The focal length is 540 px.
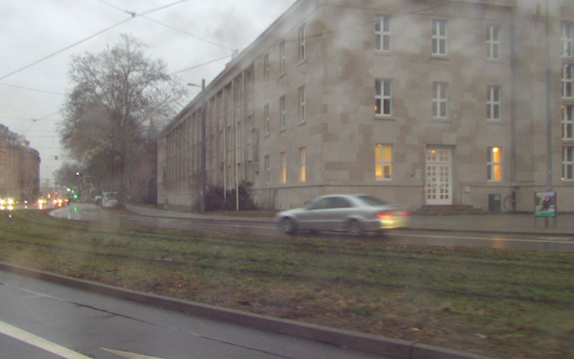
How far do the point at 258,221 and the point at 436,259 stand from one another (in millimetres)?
16303

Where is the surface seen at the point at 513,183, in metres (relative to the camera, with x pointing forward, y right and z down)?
(33.28, 13.04, 0.23)

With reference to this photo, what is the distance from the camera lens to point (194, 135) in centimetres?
6523

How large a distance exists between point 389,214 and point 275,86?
2079 centimetres

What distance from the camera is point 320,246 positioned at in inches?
612

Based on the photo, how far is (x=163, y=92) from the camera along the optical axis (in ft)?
179

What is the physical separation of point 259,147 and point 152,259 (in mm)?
28471

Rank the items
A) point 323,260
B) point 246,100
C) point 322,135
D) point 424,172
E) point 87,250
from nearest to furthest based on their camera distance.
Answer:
point 323,260 < point 87,250 < point 322,135 < point 424,172 < point 246,100

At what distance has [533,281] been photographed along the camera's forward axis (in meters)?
8.88

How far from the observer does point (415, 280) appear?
867 cm

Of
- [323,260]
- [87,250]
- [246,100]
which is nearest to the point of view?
[323,260]

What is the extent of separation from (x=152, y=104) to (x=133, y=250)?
42.3m

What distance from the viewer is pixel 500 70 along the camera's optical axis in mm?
33502

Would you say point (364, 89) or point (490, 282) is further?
point (364, 89)

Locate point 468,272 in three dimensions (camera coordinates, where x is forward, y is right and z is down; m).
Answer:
(9.73, 3.09, 1.55)

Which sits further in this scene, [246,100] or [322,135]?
[246,100]

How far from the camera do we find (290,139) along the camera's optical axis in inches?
1333

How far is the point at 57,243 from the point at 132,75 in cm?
3807

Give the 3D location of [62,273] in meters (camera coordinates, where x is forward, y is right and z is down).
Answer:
(9.00, -3.90, 1.60)

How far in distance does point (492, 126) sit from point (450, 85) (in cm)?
348

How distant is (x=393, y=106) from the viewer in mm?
30879

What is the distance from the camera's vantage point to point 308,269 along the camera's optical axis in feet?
32.4

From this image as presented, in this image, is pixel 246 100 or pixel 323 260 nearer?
pixel 323 260
